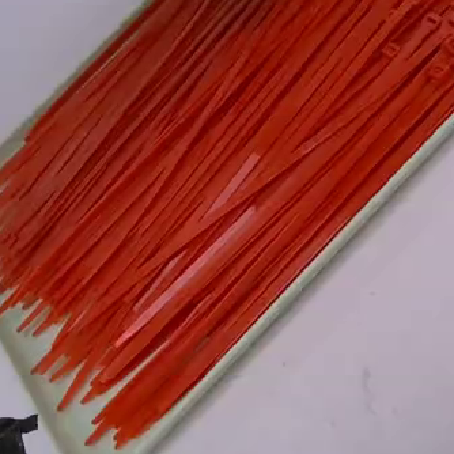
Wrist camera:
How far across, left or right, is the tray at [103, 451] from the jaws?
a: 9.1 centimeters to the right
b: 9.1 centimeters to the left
b
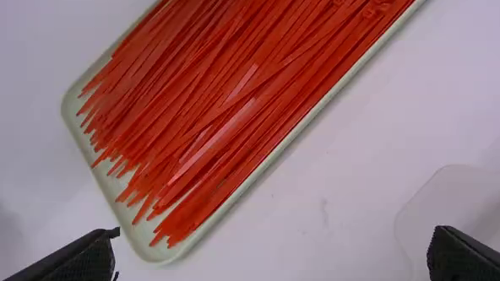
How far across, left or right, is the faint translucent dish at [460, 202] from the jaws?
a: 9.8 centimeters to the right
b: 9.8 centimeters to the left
a
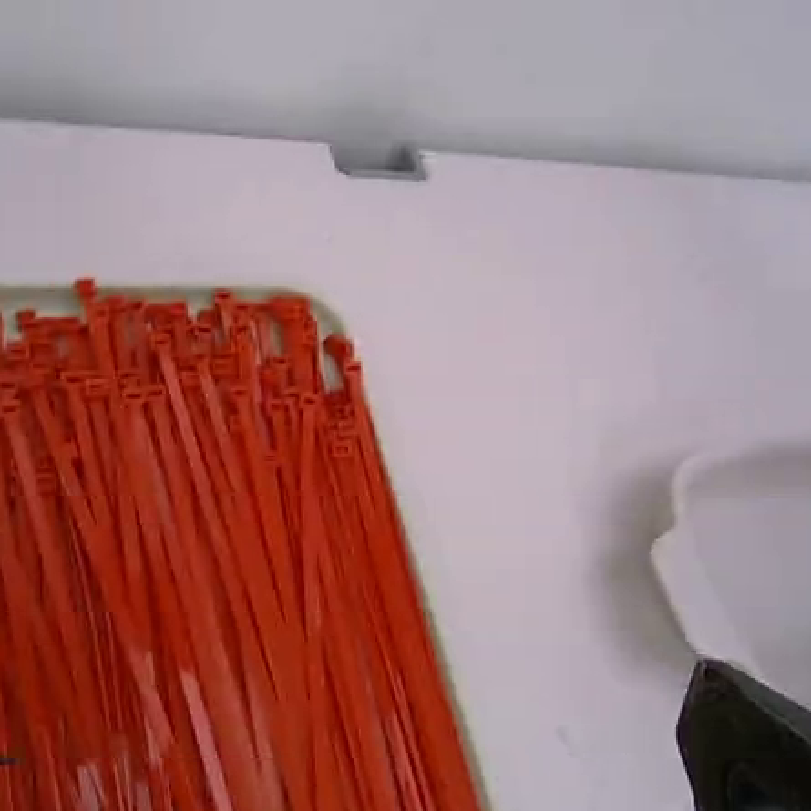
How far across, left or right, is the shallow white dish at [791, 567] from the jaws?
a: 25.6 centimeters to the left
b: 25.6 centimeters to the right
b
